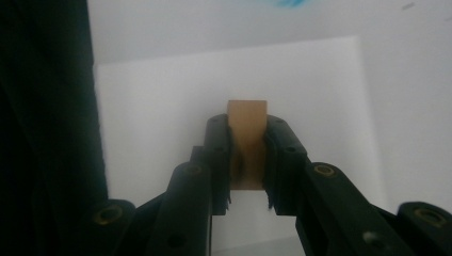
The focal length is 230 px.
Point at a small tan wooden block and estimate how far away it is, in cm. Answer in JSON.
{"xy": [245, 144], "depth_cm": 9.3}
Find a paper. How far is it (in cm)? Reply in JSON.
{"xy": [161, 107], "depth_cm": 12.4}
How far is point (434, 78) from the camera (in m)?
0.138
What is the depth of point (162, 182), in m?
0.122
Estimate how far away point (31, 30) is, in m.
0.120
